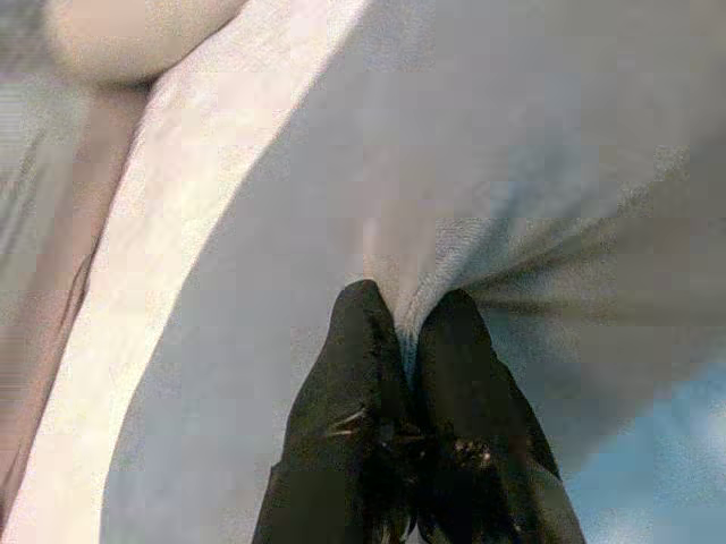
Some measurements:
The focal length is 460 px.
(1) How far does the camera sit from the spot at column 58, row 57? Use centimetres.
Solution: 92.6
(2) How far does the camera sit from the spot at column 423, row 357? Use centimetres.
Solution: 7.2
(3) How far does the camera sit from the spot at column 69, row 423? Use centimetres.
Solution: 55.4
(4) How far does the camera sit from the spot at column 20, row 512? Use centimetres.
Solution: 51.8
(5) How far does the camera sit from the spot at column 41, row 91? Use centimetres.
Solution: 87.2
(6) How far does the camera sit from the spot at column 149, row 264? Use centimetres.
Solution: 61.6
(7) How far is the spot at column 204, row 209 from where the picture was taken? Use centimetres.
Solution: 58.3
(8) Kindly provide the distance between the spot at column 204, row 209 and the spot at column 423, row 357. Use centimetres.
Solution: 56.1
